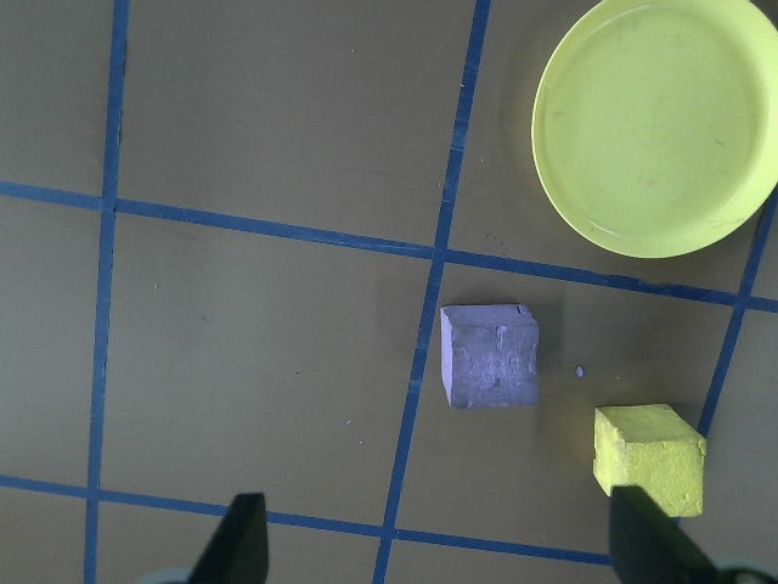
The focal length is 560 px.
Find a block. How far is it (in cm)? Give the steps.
Position in the image: (490, 341)
Edges: (488, 306), (491, 407)
Size in the image = √((491 - 488)² + (407 - 306)²) = 101 px
Actual size ≈ 7.3 cm
Depth = focal length · actual size / size in the image = 560 · 7.3 / 101 = 40.5 cm
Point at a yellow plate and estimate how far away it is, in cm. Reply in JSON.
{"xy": [654, 116], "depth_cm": 39.6}
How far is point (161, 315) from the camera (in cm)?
42.8
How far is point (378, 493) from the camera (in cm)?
46.6
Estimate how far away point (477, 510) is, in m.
0.471
